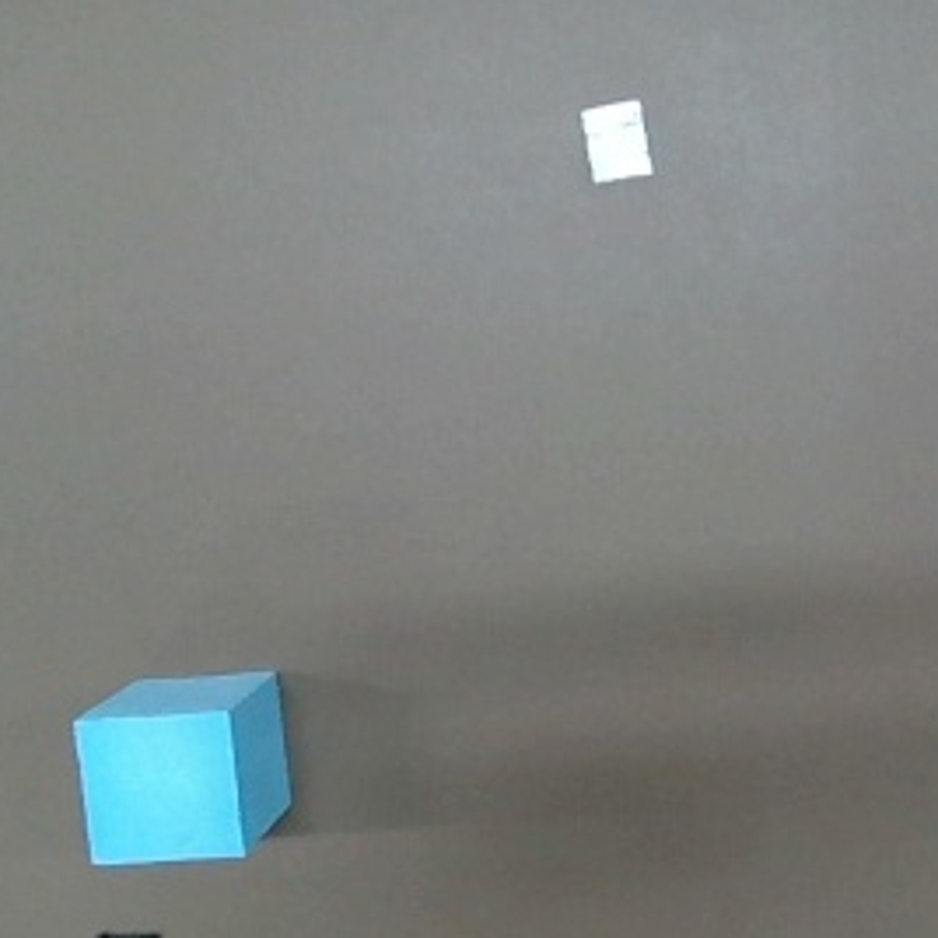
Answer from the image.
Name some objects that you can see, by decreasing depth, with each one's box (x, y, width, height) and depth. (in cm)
white paper square: [581, 98, 73, 84], 54.2 cm
blue cube: [74, 672, 216, 192], 52.0 cm

